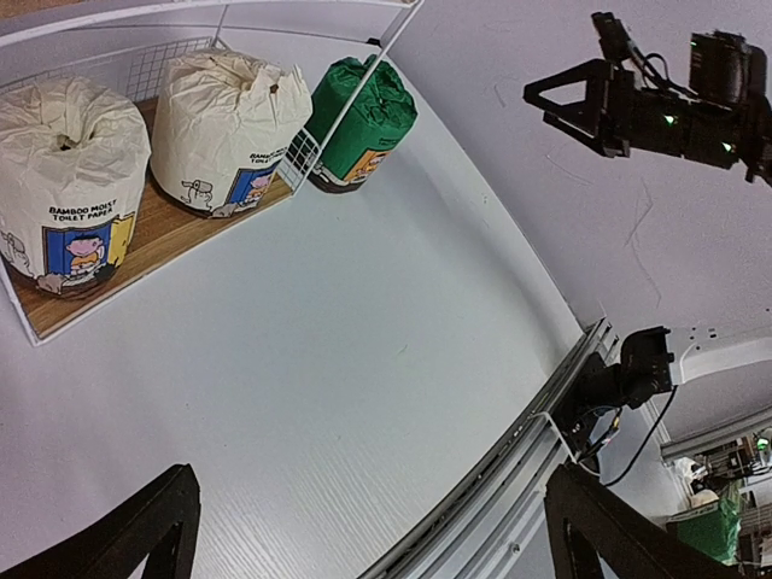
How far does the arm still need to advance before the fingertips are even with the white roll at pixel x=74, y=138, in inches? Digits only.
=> 6.4
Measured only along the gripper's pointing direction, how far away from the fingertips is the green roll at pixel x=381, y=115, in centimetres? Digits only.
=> 38.4
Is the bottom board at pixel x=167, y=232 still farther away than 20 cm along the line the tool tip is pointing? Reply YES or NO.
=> YES.
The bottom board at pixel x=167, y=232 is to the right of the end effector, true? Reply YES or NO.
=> NO.
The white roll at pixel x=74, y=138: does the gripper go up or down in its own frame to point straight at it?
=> up
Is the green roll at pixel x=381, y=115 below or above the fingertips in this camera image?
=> Above.
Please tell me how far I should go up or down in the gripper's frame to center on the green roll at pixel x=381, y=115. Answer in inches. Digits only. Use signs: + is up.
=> 2.8
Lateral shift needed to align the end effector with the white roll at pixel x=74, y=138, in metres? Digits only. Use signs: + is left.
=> 0.194
